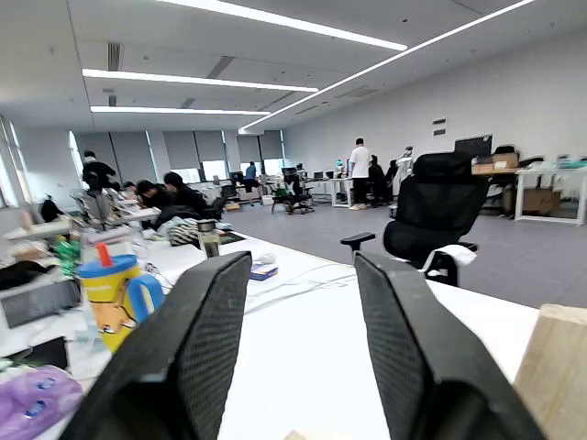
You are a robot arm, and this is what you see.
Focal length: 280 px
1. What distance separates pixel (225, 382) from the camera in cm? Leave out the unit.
7.7
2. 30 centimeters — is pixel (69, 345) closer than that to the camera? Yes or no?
No
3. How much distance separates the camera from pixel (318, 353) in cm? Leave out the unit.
43.9
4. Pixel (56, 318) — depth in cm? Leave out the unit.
66.1
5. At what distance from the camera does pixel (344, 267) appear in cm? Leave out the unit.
75.6
